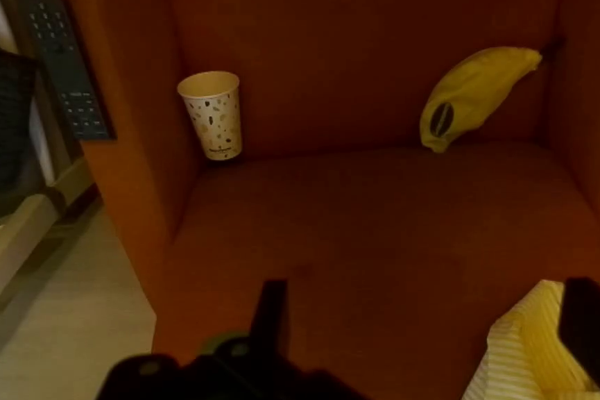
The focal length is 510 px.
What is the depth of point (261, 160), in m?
0.839
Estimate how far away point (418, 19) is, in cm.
72.2
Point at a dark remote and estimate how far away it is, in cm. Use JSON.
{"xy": [66, 64], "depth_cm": 55.1}
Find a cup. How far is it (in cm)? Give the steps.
Position in the image: (218, 123)
Edge pixels: (207, 71), (211, 160)
Size in the image = sqrt((211 - 207)^2 + (160 - 71)^2) = 89 px
Actual size: about 13.1 cm
Depth = focal length * actual size / size in the image = 510 * 13.1 / 89 = 75.1 cm
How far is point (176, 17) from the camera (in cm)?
73.3
